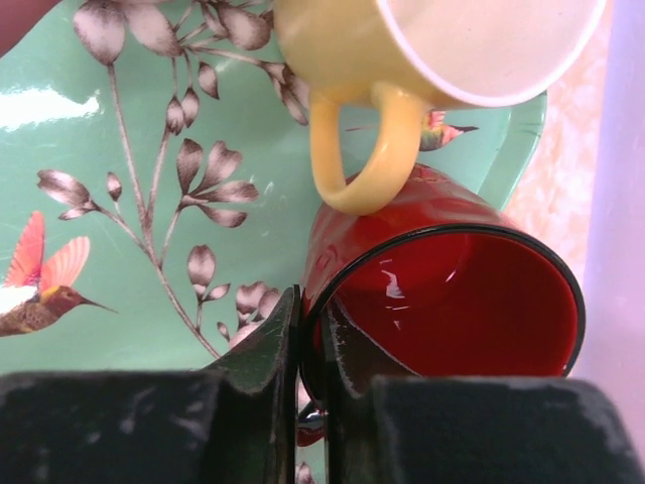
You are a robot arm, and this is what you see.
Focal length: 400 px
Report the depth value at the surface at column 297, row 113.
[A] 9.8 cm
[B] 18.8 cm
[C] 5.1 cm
[B]
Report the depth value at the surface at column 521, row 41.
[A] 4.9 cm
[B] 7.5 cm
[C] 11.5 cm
[C]
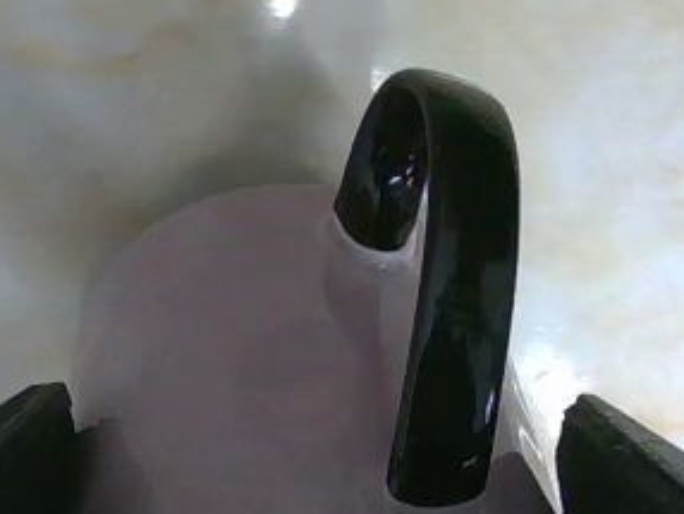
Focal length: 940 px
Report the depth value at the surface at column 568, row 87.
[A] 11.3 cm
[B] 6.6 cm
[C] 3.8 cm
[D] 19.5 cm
[D]
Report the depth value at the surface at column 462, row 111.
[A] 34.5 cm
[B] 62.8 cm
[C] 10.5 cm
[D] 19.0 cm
[C]
